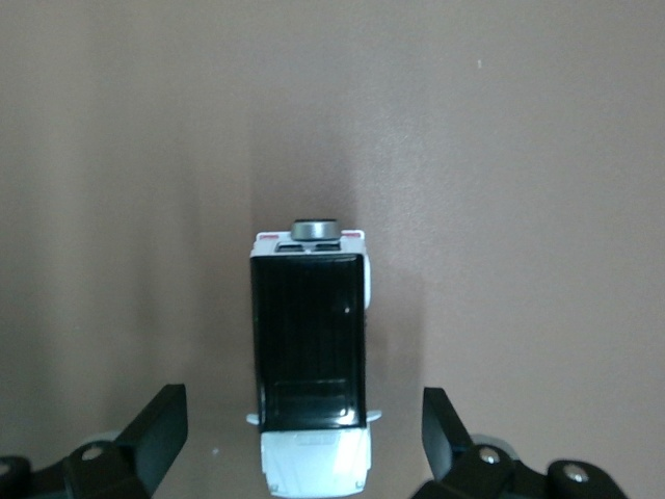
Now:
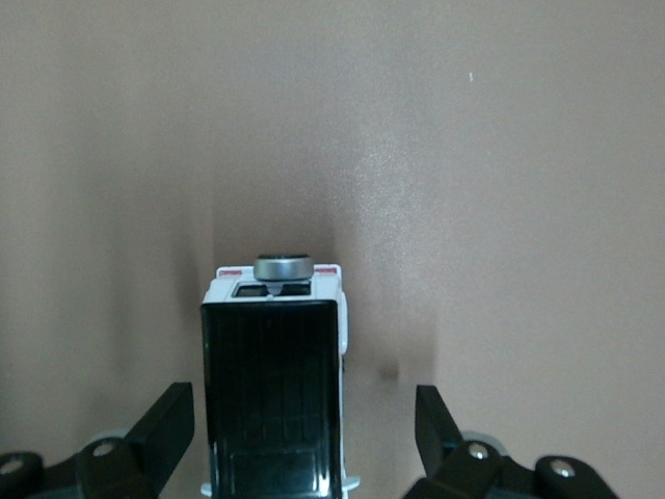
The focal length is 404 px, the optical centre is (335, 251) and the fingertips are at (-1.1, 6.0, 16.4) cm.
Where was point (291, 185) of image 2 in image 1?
[319, 162]
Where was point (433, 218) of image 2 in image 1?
[446, 191]
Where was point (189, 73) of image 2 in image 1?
[230, 63]
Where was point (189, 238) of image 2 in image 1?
[230, 209]
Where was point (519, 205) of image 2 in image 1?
[522, 179]
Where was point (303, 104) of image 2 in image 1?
[330, 90]
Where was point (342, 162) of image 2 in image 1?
[364, 142]
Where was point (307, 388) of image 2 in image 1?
[338, 329]
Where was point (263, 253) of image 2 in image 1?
[298, 218]
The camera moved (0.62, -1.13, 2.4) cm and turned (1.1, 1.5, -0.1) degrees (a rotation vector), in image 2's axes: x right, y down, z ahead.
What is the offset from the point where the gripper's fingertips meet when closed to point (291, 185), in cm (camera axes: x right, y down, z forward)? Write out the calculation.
Match in image 1: (319, 162)
Lens distortion: small
Corrected for the turn = (319, 162) rotated by (-1.1, -1.5, 0.1) degrees = (309, 170)
Shift in x = 309 - 291 = 18 px
Pixels from centre = 309 - 335 = -26 px
Depth = (focal length × move right - pixels from centre × move ahead) / shift = (404 × 0.62 - (-26) × 2.4) / 18 = (250.48 - (-62.4)) / 18 = 312.88 / 18 = 17.4 cm
Right of the camera = (x - centre x) × depth / focal length = (291 - 335) × 17.4 / 404 = -1.9 cm
Down from the camera = (y - centre y) × depth / focal length = (185 - 251) × 17.4 / 404 = -2.8 cm
Offset = (right, down, depth) - fingertips = (-1.9, -2.8, 17.4) - (-1.1, 6.0, 16.4) = (-0.8, -8.8, 1.0) cm
If I closed now, would that point be between the fingertips? no
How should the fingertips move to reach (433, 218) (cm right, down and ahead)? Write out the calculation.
Match in image 1: (446, 191)
Lens distortion: small
Corrected for the turn = (446, 191) rotated by (-1.1, -1.5, 0.1) degrees = (435, 199)
Shift in y = 199 - 218 = -19 px
Pixels from centre = 199 - 251 = -52 px
Depth = (focal length × move down - pixels from centre × move ahead) / shift = (404 × (-1.13) - (-52) × 2.4) / (-19) = (-456.52 - (-124.8)) / (-19) = -331.72 / (-19) = 17.5 cm
Right of the camera = (x - centre x) × depth / focal length = (433 - 335) × 17.5 / 404 = 4.2 cm
Down from the camera = (y - centre y) × depth / focal length = (218 - 251) × 17.5 / 404 = -1.4 cm
Offset = (right, down, depth) - fingertips = (4.2, -1.4, 17.5) - (-1.1, 6.0, 16.4) = (5.3, -7.4, 1.1) cm
If I closed now, would that point be between the fingertips? no
